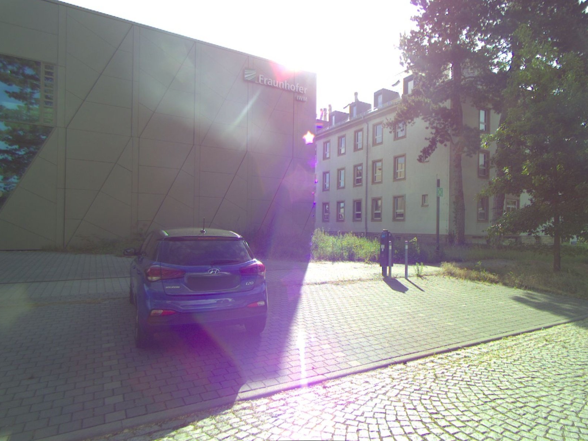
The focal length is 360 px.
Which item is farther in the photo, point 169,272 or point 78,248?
point 78,248

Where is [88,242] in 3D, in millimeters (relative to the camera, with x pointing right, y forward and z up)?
(-8731, 15865, -892)

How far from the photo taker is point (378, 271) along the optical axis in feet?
36.6

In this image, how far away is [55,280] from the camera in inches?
344

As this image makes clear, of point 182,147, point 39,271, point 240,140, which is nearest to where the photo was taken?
point 39,271

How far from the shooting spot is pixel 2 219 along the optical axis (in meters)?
14.6

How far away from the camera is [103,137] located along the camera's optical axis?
1624cm

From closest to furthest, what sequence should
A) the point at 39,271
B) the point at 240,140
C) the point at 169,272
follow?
the point at 169,272
the point at 39,271
the point at 240,140

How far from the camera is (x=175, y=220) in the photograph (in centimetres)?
1762

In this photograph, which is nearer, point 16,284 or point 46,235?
point 16,284

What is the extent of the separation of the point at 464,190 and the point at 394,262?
57.4 feet

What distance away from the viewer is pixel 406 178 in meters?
30.5

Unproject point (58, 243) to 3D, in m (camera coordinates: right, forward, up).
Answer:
(-9.57, 15.32, -0.91)

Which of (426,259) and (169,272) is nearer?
(169,272)

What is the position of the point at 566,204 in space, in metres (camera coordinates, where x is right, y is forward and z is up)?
(8.05, 10.26, 0.45)

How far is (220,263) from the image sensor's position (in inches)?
187

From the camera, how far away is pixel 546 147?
10.6 metres

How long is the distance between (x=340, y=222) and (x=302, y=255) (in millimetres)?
24818

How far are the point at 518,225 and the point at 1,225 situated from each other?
64.4 feet

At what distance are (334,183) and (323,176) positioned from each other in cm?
287

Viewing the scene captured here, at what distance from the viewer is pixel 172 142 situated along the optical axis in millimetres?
17586

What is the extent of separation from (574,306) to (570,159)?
6.40 metres

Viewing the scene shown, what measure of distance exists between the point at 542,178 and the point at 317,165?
1306 inches
